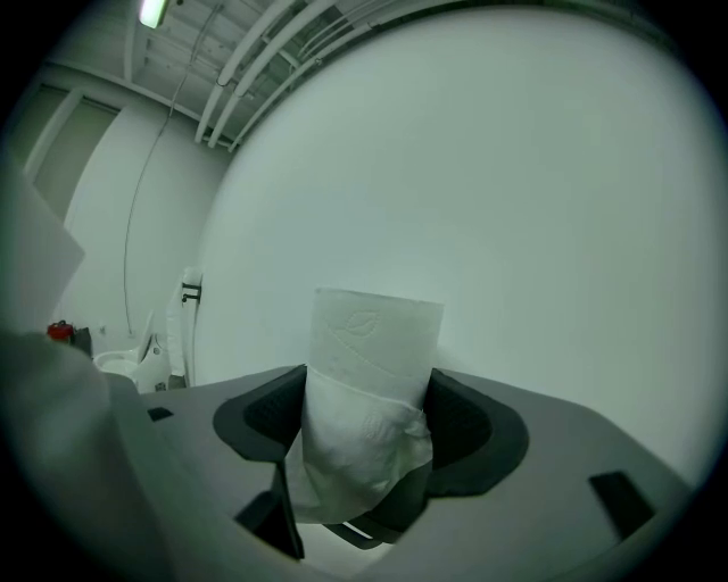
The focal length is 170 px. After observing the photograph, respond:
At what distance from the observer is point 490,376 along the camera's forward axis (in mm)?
114

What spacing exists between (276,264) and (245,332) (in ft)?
0.60

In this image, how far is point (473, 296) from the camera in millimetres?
132

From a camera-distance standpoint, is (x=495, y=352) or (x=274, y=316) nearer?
(x=495, y=352)

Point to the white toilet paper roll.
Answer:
(370, 375)

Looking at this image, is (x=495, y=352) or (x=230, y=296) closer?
(x=495, y=352)

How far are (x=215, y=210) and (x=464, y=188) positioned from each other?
153.7cm

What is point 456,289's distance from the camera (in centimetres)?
14.1

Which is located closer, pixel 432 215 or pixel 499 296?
pixel 499 296

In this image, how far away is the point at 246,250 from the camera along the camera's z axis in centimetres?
40.1

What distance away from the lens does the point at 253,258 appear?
364mm

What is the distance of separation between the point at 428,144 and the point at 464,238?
140mm

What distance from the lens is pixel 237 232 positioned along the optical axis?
0.48 metres

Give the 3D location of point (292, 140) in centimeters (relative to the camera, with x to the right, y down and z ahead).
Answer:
(-21.4, -44.5, 40.2)

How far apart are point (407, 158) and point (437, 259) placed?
0.472ft

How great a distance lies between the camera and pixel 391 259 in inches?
7.04

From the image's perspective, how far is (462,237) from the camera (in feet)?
0.47

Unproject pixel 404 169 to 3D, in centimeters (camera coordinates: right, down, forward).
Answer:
(5.0, -14.7, 18.7)
